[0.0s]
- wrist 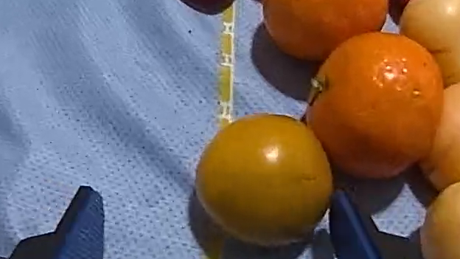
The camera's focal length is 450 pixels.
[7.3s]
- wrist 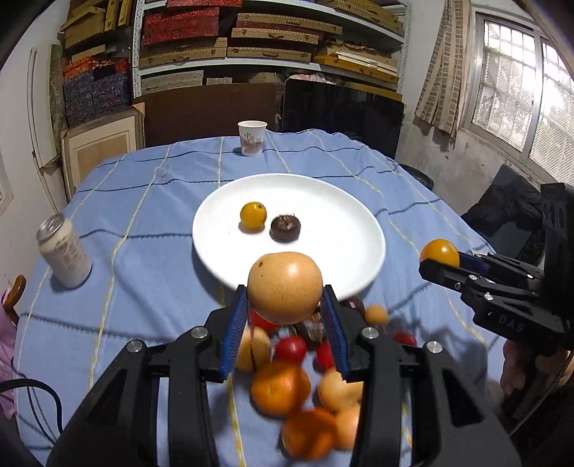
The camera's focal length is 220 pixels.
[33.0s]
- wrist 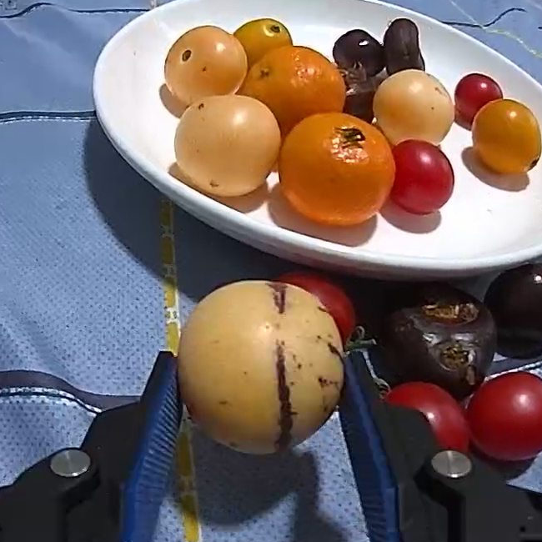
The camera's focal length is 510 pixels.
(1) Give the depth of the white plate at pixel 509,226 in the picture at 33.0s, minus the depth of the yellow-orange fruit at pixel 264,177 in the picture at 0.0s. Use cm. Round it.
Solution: 10 cm
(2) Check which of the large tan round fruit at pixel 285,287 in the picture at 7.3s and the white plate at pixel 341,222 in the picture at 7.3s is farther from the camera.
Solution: The white plate
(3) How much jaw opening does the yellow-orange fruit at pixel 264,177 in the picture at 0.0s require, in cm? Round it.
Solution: 4 cm
